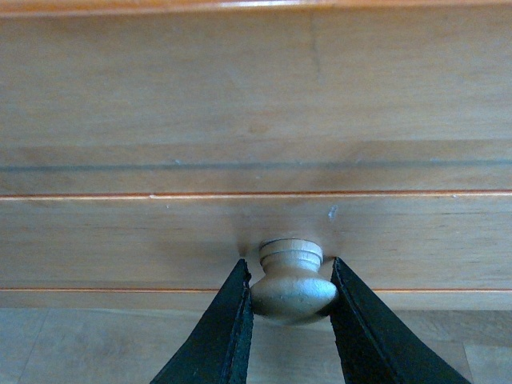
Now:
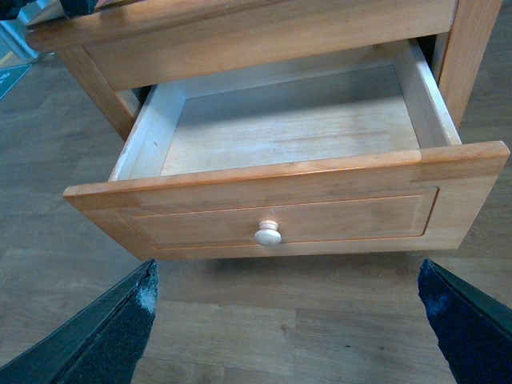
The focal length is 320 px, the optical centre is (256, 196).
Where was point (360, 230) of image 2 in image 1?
out of view
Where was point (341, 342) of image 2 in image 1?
out of view
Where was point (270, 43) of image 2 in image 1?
out of view
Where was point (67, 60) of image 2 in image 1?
out of view
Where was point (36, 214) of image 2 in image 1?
out of view
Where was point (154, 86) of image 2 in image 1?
out of view
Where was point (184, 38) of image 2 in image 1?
out of view
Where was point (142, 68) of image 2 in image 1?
out of view
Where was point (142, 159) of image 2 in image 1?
out of view
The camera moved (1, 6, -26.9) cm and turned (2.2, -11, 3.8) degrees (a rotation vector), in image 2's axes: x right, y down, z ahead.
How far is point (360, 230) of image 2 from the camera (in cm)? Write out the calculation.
Match in image 1: out of view, so can't triangulate
Estimated depth ≈ 30.3 cm
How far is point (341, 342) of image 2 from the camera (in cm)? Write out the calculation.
Match in image 1: out of view, so can't triangulate
Estimated depth ≈ 53.7 cm
